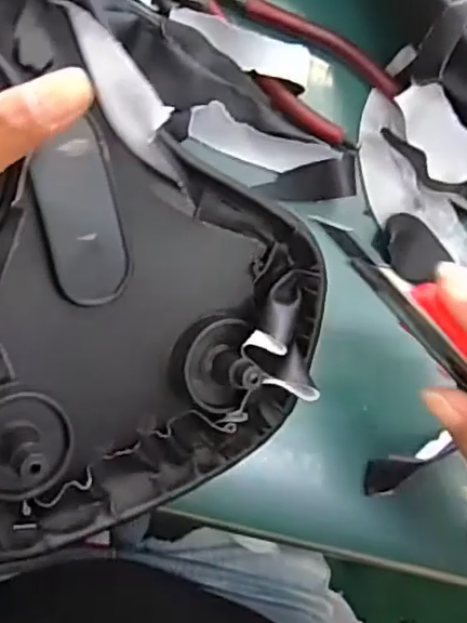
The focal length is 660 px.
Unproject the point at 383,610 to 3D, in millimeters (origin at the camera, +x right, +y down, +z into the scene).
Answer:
(238, 483, 1163)

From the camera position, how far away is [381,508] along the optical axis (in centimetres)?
39.6

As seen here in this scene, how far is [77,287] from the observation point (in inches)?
9.65

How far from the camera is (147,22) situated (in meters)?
0.320

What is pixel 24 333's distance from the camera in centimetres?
24.9

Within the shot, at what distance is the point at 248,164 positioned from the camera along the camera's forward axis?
34.4 centimetres

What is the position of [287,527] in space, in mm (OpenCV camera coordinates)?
(29, 126, 414)

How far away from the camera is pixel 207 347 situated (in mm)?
277

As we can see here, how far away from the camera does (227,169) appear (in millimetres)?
344

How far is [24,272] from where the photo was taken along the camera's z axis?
0.801 feet

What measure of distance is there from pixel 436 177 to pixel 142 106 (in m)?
0.185

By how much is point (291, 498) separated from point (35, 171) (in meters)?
0.269

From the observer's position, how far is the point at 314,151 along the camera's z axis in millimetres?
337

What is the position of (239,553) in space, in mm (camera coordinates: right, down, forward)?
(1, 169, 491)
